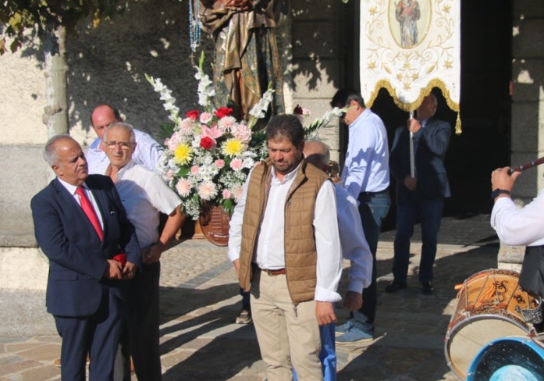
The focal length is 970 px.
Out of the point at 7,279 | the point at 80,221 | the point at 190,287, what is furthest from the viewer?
the point at 190,287

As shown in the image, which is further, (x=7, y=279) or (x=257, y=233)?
(x=7, y=279)

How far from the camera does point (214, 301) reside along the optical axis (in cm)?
872

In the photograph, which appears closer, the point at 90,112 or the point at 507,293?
the point at 507,293

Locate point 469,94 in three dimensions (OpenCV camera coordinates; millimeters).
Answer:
(2672, -1293, 13056)

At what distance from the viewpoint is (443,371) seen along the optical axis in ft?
21.6

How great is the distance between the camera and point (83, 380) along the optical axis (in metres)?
5.67

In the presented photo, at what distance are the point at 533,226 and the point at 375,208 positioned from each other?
12.0ft

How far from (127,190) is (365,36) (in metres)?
4.14

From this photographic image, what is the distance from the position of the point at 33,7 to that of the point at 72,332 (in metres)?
6.09

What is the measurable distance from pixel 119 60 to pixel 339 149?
3.02m

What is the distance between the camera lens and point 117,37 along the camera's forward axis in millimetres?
12229

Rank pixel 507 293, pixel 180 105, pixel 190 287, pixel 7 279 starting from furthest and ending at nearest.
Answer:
pixel 180 105 → pixel 190 287 → pixel 7 279 → pixel 507 293

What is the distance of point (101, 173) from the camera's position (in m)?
6.69

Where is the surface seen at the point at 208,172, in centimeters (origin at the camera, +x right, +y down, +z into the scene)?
(-45, -13, 687)

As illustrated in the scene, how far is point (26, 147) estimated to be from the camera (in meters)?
12.6

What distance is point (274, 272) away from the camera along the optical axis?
17.4 feet

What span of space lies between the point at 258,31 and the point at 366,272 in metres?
3.62

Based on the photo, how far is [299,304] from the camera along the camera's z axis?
5.22m

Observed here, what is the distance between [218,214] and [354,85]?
5397 mm

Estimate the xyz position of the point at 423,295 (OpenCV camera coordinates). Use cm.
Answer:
(135, 94, 866)

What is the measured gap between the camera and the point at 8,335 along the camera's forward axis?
7.75m

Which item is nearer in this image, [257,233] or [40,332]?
[257,233]
